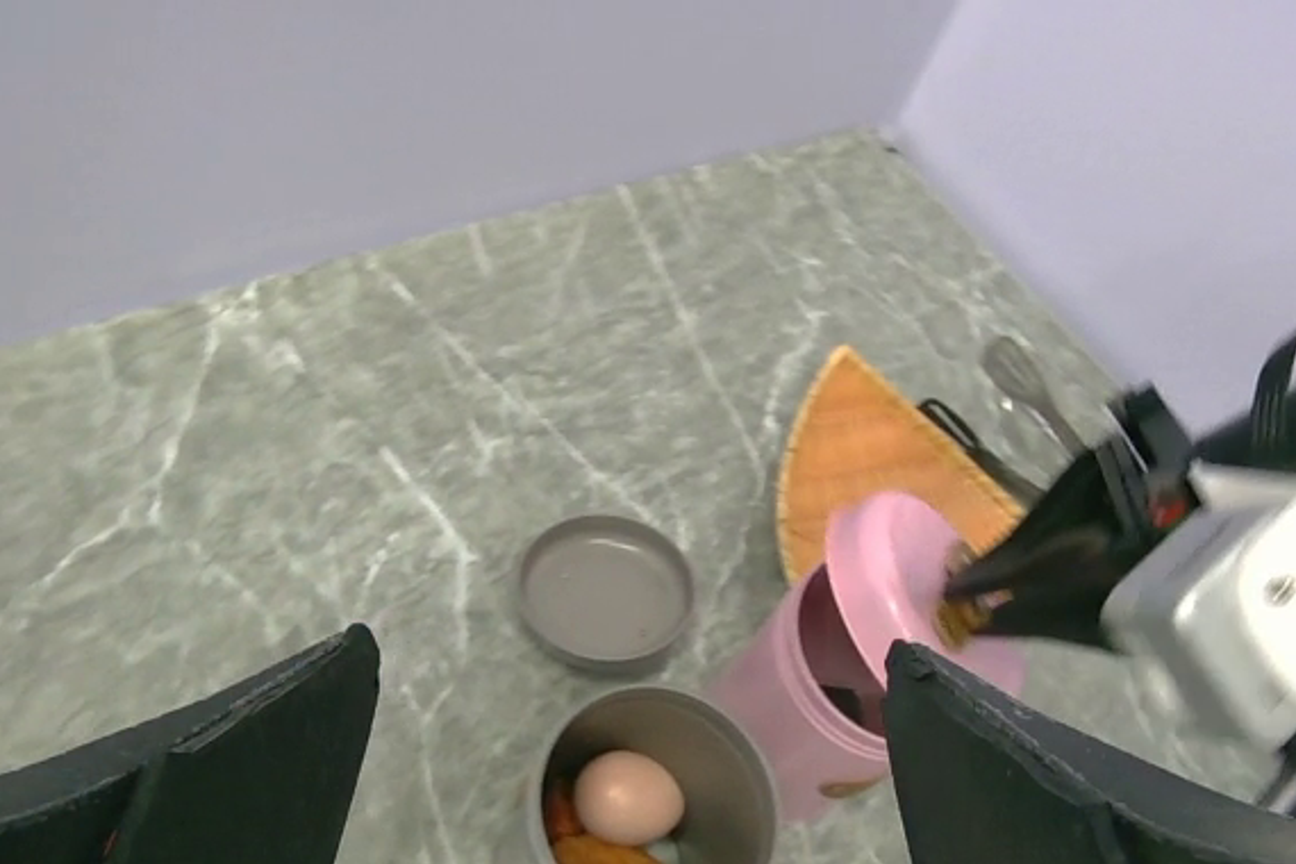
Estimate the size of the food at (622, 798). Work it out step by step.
Physical size ≈ 5.7 cm
Edges: (574, 798), (683, 798)
Apparent size = 683 - 574 = 109 px
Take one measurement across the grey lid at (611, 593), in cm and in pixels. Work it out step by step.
Physical size ≈ 11.0 cm
Edges: (519, 593), (692, 593)
Apparent size = 692 - 519 = 173 px
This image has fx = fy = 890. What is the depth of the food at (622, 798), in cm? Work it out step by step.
Distance from the camera = focal length · physical size / apparent size = 890 · 5.7 / 109 = 46.5 cm
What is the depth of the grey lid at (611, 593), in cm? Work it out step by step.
Distance from the camera = focal length · physical size / apparent size = 890 · 11.0 / 173 = 56.6 cm
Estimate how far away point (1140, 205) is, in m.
0.812
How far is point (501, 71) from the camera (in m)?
0.620
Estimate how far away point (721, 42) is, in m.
0.725
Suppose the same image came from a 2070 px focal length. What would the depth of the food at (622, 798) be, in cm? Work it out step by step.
Distance from the camera = focal length · physical size / apparent size = 2070 · 5.7 / 109 = 108.2 cm
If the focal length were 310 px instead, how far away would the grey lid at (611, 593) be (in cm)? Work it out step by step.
Distance from the camera = focal length · physical size / apparent size = 310 · 11.0 / 173 = 19.7 cm
